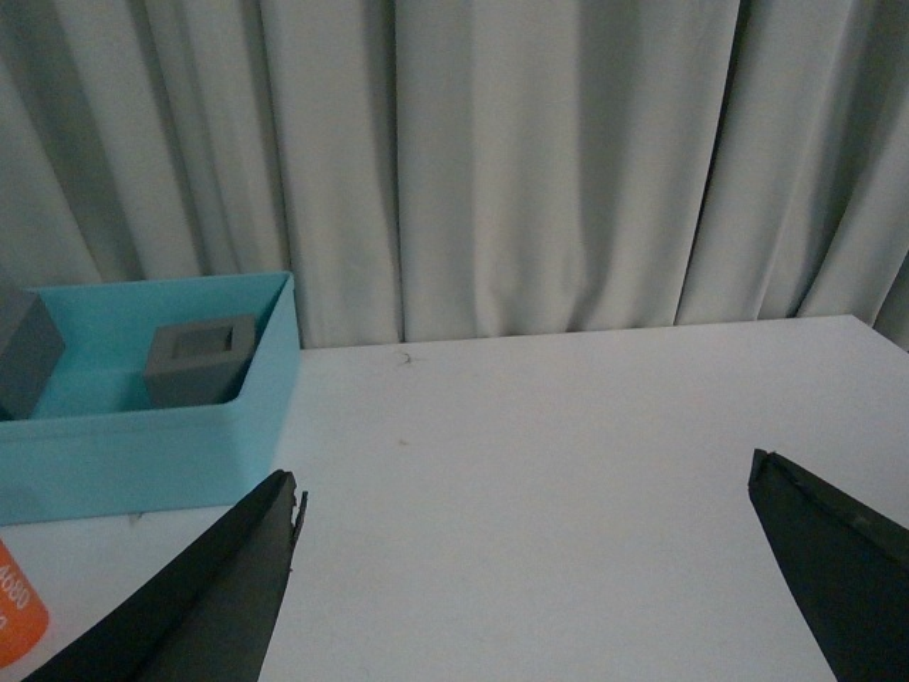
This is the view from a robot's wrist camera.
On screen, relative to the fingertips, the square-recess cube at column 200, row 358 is higher.
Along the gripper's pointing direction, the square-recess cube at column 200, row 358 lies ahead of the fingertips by 34 centimetres.
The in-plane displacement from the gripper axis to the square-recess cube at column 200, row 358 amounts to 23 centimetres to the left and 18 centimetres down.
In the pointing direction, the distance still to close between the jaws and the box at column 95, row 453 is 23 centimetres.
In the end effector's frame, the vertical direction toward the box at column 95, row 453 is down.
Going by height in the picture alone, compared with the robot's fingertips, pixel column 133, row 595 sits lower.
